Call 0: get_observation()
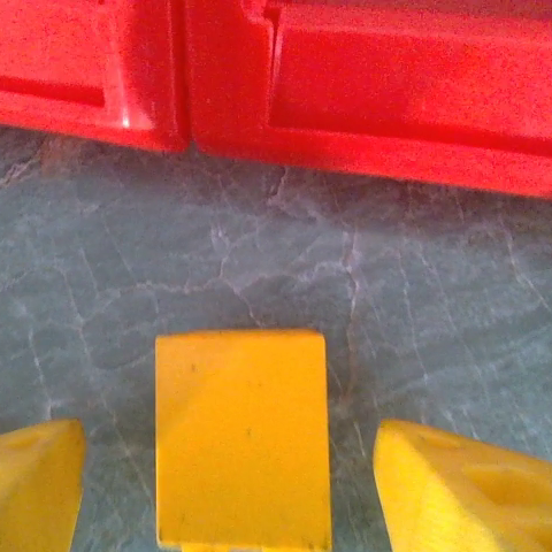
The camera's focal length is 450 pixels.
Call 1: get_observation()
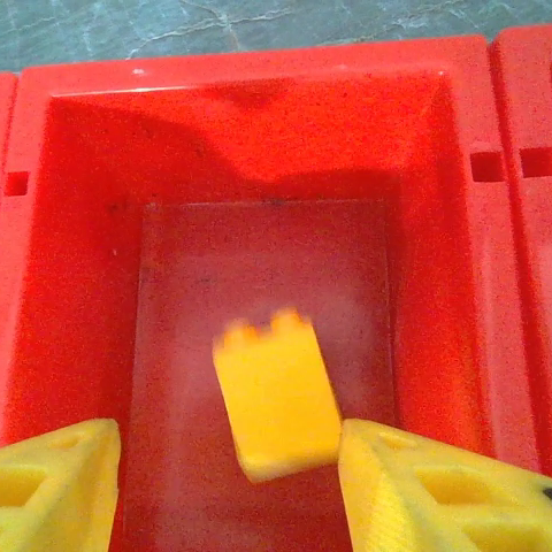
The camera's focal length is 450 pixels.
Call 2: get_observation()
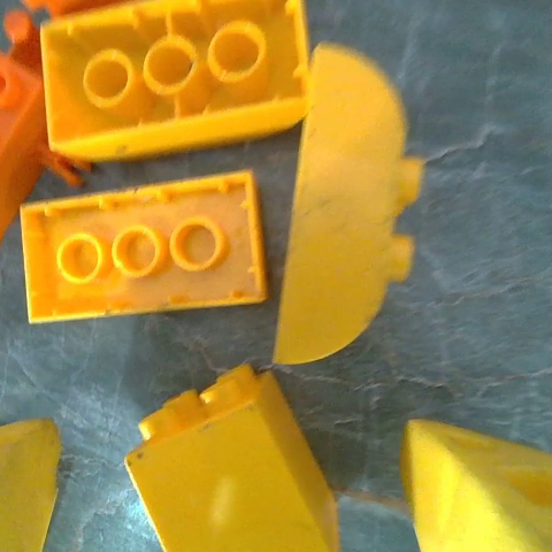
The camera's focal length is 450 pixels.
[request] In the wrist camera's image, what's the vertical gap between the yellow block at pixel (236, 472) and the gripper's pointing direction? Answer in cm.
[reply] down 0.3 cm
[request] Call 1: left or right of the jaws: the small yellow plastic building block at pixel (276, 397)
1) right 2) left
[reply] 1) right
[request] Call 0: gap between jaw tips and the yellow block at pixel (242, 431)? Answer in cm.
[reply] 1.3 cm
